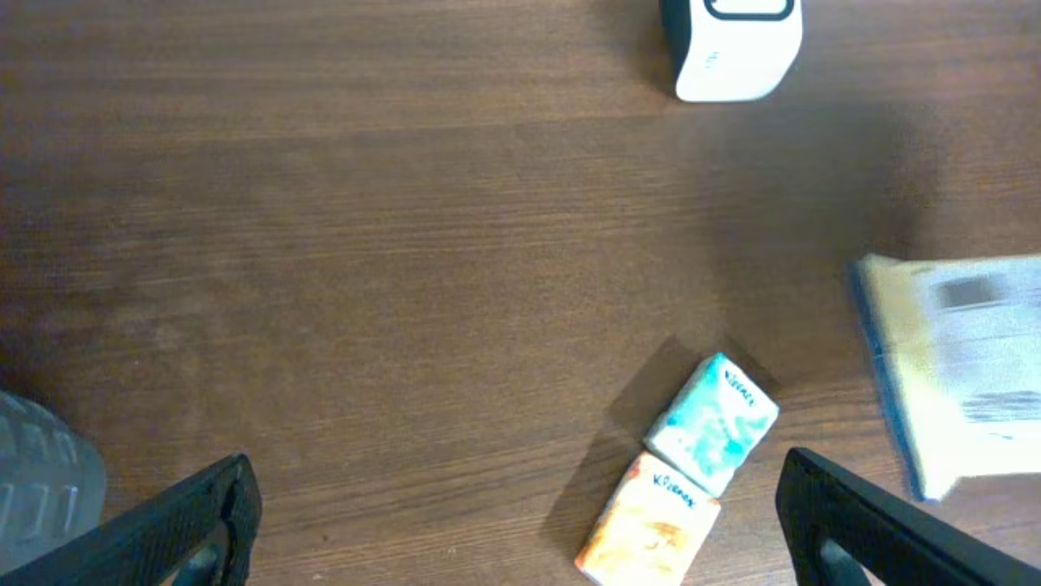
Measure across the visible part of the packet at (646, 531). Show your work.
Actual span ≈ 5.6 cm
Edges: (605, 508), (693, 558)
Span in pixels = sqrt((693 - 605)^2 + (558 - 508)^2) = 101 px
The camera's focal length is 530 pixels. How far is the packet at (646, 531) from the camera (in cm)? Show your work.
Distance = focal length * actual span / span in pixels = 530 * 5.6 / 101 = 29.4 cm
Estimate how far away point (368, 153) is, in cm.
39.3
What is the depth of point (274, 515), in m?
0.305
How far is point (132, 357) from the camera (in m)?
0.326
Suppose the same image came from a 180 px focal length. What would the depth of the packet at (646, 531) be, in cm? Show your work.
Distance = focal length * actual span / span in pixels = 180 * 5.6 / 101 = 10.0 cm
